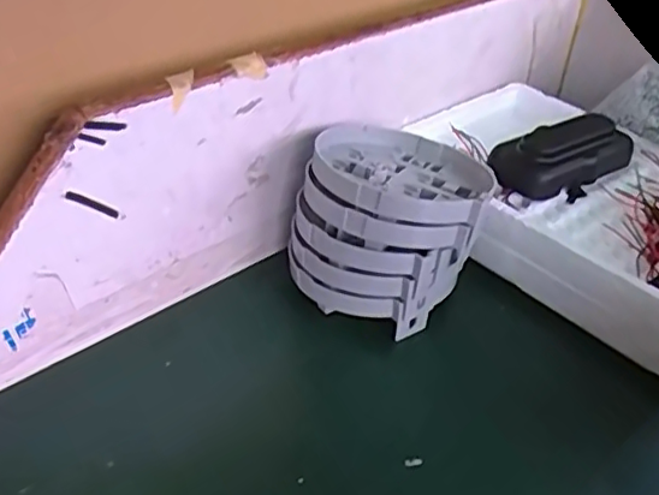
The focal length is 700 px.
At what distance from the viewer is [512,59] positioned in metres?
0.564

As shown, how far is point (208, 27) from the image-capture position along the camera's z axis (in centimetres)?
41.0

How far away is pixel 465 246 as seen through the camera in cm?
38.9

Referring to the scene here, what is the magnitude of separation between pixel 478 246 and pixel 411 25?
0.153 metres

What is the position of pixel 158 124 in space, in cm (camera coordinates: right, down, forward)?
(-8.6, -6.2, 35.0)

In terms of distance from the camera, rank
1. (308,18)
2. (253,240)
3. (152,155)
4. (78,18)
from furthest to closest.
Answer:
(308,18) → (253,240) → (152,155) → (78,18)

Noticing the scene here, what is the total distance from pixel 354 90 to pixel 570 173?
152 millimetres

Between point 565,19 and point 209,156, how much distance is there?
0.367m

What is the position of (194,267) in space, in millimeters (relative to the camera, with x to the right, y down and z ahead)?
(-81, 12, 418)

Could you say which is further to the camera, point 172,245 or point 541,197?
point 541,197

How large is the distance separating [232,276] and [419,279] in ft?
0.418

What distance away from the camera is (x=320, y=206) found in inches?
15.76

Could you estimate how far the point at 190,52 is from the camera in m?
0.412

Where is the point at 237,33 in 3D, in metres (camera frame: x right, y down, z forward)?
(-0.059, -0.137, 0.445)

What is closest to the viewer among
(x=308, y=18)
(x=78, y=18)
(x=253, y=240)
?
(x=78, y=18)

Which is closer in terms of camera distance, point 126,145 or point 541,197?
point 126,145

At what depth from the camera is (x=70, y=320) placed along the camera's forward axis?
370mm

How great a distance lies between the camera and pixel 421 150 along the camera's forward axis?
0.448 metres

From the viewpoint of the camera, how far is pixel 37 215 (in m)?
0.326

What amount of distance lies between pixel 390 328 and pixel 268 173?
11.9 centimetres

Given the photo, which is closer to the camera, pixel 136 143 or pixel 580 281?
pixel 136 143

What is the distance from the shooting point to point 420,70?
484 millimetres

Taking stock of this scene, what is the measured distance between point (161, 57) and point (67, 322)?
154mm
